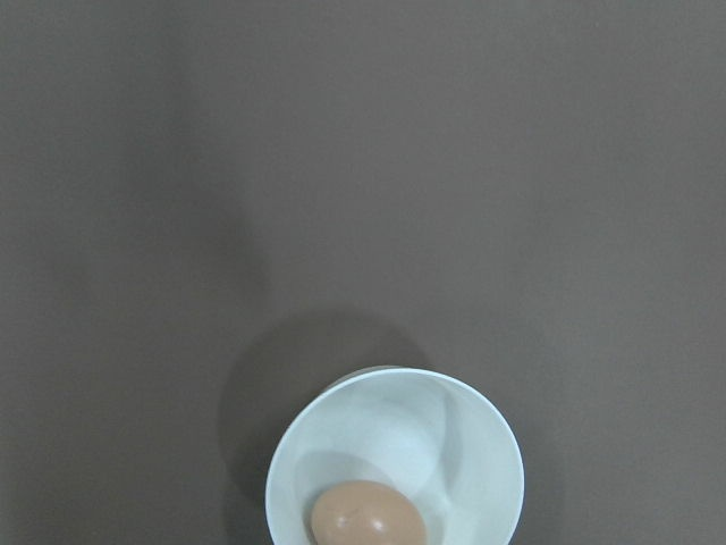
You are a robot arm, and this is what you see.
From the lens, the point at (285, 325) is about 27 cm away.
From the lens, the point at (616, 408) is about 30 cm away.
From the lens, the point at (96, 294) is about 26 cm away.
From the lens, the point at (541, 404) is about 29 cm away.
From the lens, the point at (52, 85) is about 25 cm away.
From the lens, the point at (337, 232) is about 27 cm away.
